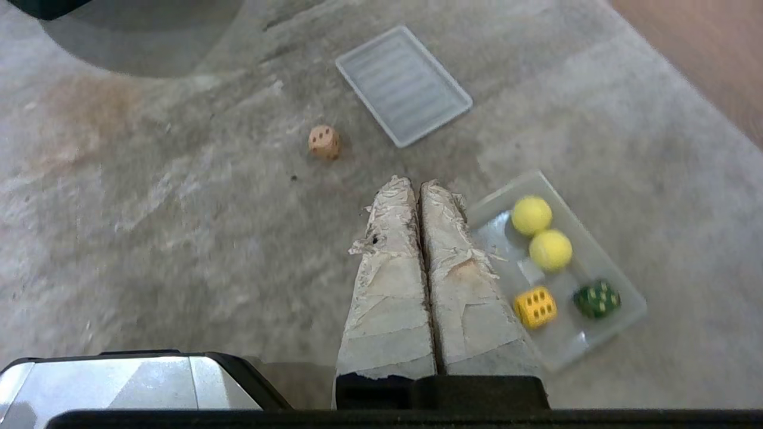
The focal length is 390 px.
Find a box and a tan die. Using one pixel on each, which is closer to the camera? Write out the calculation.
Box: at (619, 325), depth ≈ 58.9 cm
Tan die: at (324, 142), depth ≈ 73.3 cm
Depths: 58.9 < 73.3
Closer to the camera: box
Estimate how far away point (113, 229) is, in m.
0.763
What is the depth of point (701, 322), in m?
0.611
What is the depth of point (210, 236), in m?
0.739
